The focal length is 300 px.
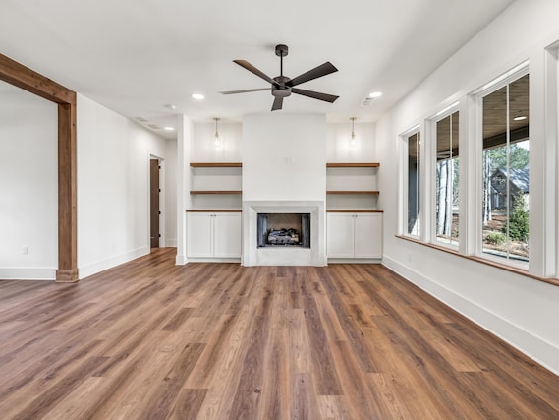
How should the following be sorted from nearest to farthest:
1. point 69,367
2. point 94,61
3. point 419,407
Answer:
point 419,407 < point 69,367 < point 94,61

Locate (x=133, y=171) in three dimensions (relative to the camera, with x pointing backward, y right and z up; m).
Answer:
(-5.92, -2.87, 0.75)

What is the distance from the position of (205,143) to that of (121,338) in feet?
14.4

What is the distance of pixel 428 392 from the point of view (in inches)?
67.2

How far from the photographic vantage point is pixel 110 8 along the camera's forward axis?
2458 millimetres

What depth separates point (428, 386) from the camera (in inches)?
69.7

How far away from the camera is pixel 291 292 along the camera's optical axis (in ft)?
12.2

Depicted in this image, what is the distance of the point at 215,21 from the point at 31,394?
117 inches

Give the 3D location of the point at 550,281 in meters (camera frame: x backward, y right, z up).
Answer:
(-1.95, 1.80, -0.48)

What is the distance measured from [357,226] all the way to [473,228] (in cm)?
265

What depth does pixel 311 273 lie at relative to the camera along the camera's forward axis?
4.75m

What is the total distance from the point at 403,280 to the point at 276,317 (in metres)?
2.26

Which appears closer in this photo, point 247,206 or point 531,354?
point 531,354

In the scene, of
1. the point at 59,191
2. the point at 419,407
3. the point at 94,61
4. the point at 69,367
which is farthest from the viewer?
the point at 59,191

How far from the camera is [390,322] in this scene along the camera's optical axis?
2743 millimetres

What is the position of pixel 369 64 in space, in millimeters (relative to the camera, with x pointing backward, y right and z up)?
(-3430, 1047, 1681)

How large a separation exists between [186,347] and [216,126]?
15.0 ft

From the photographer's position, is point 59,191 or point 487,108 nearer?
point 487,108

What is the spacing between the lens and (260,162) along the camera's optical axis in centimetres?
545

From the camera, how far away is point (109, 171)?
516cm

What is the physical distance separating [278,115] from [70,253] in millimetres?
3909

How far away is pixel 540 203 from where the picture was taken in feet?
6.78

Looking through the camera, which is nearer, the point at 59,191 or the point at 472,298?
the point at 472,298
